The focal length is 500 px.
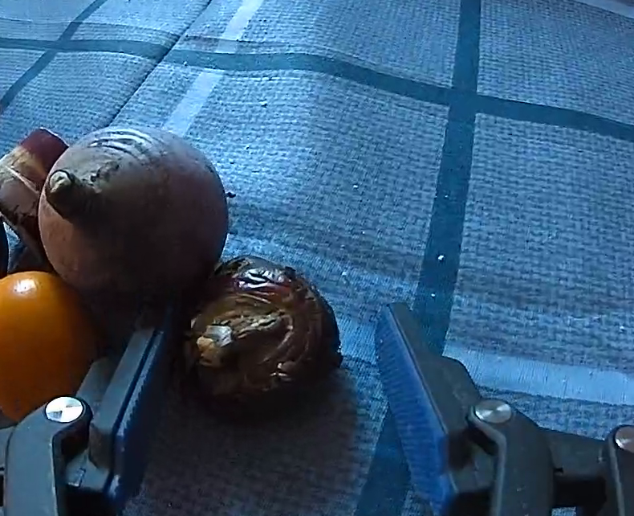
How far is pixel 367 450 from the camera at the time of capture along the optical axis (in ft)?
0.369

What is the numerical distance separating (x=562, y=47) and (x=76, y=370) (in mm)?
225

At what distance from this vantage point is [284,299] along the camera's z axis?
11.0cm

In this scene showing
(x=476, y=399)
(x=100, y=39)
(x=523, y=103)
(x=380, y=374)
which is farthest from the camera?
(x=100, y=39)

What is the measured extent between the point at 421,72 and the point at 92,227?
0.464 ft

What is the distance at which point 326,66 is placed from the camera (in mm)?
185

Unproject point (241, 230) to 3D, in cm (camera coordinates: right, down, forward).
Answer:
(-2.3, -0.8, 14.8)

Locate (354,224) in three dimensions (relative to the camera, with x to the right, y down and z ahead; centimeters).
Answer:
(1.1, -1.0, 14.7)

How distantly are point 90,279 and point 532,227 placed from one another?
0.411 ft

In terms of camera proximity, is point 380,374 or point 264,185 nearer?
point 380,374

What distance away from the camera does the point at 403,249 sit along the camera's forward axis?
142 mm

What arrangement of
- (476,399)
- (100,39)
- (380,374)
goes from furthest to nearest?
1. (100,39)
2. (380,374)
3. (476,399)

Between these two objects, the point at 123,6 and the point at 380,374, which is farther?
the point at 123,6

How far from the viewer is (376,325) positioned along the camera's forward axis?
11.9 centimetres

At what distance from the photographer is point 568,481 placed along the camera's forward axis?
0.068 m

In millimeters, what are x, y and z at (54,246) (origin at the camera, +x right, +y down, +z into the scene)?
(-62, -1, 105)

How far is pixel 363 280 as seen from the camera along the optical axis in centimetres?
13.7

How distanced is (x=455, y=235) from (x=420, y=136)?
0.042m

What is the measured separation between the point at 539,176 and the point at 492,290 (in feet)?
0.158

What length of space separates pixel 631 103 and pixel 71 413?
0.216 meters

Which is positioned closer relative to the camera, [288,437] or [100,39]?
[288,437]

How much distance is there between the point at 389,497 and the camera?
106mm

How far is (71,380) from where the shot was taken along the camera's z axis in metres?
0.107
